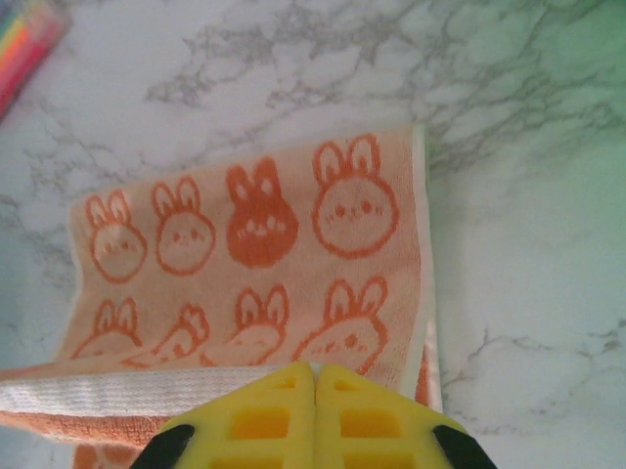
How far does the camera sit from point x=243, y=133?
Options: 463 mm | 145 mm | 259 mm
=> 259 mm
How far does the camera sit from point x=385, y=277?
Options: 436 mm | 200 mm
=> 200 mm
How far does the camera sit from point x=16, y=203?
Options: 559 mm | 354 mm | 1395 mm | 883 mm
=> 354 mm
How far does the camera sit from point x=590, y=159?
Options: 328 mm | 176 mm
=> 176 mm
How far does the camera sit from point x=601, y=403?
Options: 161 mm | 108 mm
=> 161 mm
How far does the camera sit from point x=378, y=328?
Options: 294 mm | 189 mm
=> 189 mm
